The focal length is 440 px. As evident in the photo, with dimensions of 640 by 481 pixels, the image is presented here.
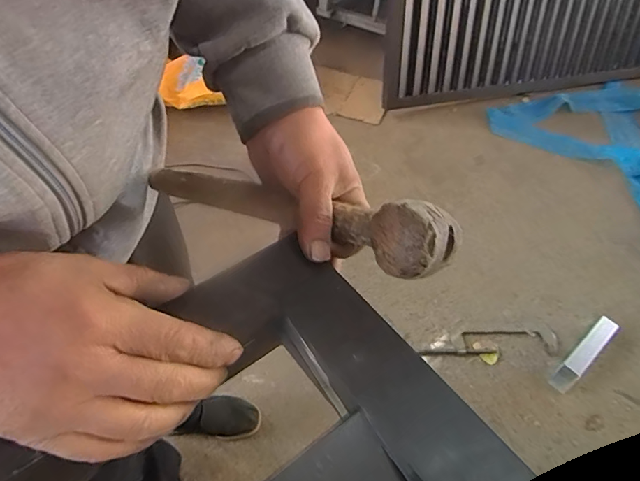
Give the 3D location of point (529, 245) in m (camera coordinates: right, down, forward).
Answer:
(0.780, 0.020, 1.632)

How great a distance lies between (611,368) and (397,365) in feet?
4.544

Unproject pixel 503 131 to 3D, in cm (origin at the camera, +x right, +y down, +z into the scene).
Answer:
(87.0, -51.8, 207.6)

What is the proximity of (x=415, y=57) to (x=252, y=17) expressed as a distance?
6.260 feet

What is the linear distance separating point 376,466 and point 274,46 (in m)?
0.288

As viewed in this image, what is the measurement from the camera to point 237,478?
1.065 m

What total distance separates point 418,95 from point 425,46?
216mm

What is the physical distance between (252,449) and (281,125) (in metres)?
1.007

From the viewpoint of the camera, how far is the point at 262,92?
32.2 centimetres

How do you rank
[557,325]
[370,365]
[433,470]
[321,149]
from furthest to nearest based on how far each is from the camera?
[557,325], [321,149], [370,365], [433,470]

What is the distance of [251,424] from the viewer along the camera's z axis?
3.600 ft

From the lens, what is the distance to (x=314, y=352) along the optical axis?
0.279 metres

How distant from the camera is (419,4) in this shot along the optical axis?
192.3 centimetres

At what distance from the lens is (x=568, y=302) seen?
1.464 meters

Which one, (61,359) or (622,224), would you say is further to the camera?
(622,224)

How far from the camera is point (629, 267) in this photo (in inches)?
62.42

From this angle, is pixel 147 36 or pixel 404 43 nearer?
pixel 147 36

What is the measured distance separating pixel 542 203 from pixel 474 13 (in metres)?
0.933

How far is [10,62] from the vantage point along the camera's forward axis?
0.200 m

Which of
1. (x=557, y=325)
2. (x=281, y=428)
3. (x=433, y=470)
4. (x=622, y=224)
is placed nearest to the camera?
(x=433, y=470)

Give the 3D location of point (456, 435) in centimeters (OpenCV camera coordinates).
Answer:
(7.7, 11.0, 24.6)

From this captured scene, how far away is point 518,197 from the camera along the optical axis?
1.830 metres

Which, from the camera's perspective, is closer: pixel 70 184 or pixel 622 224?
pixel 70 184
